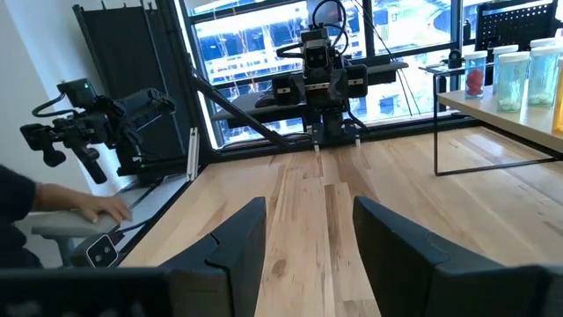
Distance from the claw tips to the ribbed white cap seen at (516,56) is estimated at 33 cm.
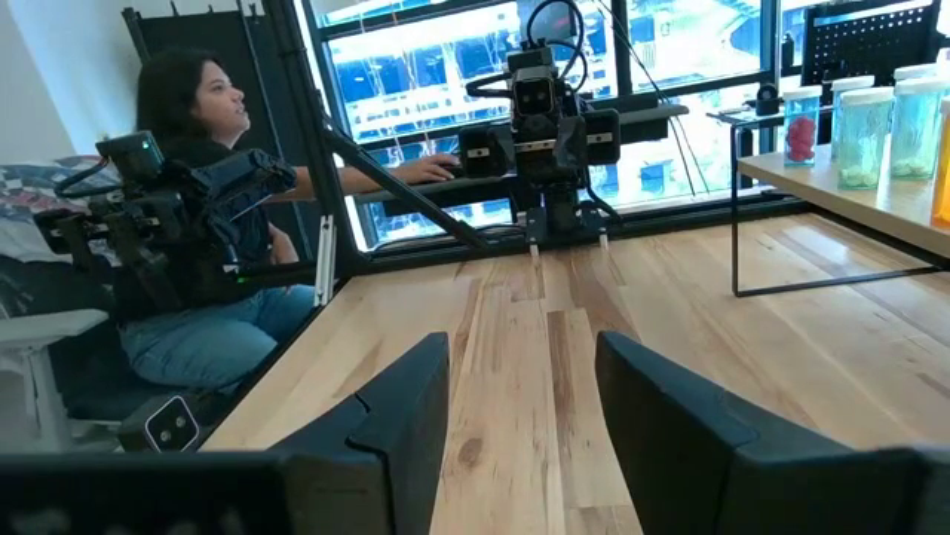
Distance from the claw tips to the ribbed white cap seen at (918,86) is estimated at 35 cm.
